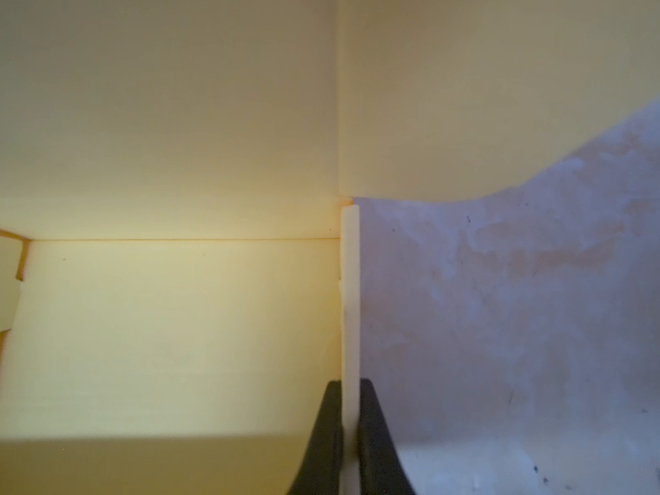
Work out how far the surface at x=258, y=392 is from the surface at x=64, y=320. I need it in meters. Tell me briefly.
Taking depth into account, the surface at x=258, y=392 and the surface at x=64, y=320 are 0.094 m apart.
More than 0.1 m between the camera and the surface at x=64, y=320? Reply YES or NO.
YES
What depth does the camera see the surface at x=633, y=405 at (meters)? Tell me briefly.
The range from the camera to the surface at x=633, y=405 is 0.118 m.
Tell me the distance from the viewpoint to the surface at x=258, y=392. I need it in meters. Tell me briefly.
The estimated depth of the surface at x=258, y=392 from the camera is 0.120 m.
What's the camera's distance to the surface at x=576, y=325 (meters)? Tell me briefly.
In this image, the depth of the surface at x=576, y=325 is roughly 0.124 m.
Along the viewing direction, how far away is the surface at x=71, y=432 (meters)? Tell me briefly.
The camera is separated from the surface at x=71, y=432 by 0.123 m.
